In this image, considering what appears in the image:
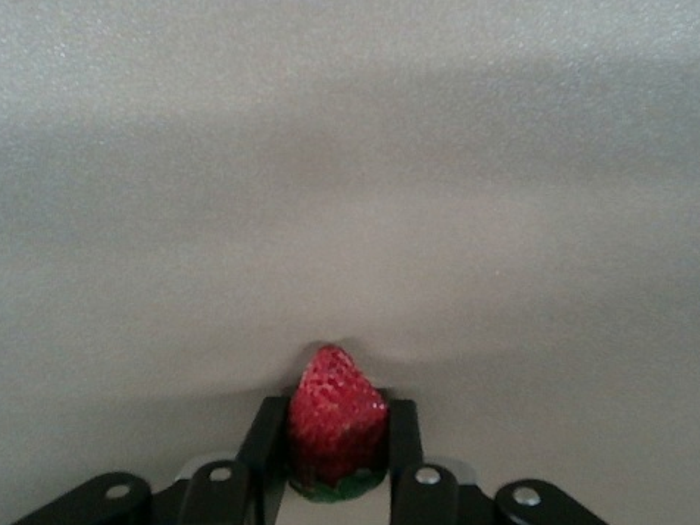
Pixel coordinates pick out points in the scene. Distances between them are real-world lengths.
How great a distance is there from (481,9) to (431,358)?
0.09 m

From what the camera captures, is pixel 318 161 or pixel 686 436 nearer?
pixel 318 161

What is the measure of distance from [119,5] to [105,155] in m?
0.04

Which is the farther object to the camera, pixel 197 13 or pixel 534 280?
pixel 534 280

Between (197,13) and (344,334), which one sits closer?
(197,13)

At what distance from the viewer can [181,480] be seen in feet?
0.42

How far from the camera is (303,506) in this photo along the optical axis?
0.17m

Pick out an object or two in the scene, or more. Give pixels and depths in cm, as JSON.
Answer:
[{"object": "strawberry", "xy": [333, 411], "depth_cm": 14.0}]

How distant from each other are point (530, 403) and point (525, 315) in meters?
0.03

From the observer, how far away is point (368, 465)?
142 millimetres

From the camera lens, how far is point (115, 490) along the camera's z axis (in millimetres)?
112

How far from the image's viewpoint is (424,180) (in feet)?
0.47

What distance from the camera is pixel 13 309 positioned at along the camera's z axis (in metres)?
0.15

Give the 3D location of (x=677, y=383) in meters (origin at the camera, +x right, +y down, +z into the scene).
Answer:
(0.096, 0.035, 0.163)

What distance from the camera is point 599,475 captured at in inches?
6.74

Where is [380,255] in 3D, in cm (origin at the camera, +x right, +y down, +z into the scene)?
(0.8, -0.2, 14.9)

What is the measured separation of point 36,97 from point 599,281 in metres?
0.15

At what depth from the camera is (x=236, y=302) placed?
0.15m
